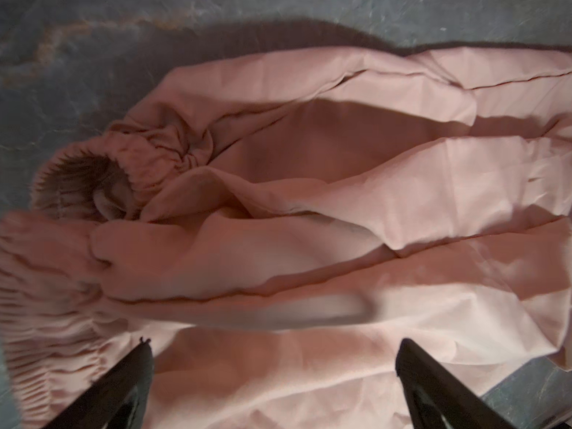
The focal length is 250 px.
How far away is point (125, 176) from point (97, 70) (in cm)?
5.6

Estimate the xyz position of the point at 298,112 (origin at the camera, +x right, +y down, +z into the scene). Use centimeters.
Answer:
(0.8, -6.3, 16.3)

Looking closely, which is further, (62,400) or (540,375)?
(540,375)

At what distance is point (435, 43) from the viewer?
0.714 feet

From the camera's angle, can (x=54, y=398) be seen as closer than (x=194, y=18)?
Yes

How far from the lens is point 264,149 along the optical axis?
0.517 feet

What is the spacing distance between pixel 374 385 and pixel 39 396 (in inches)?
7.30

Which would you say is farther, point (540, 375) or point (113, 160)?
point (540, 375)

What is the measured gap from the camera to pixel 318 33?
17.4 cm

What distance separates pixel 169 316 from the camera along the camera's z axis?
104 millimetres

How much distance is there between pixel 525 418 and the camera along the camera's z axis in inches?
15.33

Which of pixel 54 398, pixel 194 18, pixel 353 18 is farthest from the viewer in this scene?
pixel 353 18

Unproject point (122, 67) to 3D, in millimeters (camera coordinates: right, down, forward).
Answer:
(-91, -76, 133)

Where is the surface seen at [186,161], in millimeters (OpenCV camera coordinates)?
(-56, -28, 135)

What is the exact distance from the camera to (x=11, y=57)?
0.114 m

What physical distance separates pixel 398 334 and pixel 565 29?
15.20 inches

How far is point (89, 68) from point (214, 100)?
6.7cm

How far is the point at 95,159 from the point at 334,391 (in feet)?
0.615

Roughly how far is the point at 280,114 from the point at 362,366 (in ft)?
0.483

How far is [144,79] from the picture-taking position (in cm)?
13.8

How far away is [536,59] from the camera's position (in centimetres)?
24.6

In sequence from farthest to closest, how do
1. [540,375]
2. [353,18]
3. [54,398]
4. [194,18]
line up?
1. [540,375]
2. [353,18]
3. [194,18]
4. [54,398]

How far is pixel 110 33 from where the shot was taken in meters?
0.129
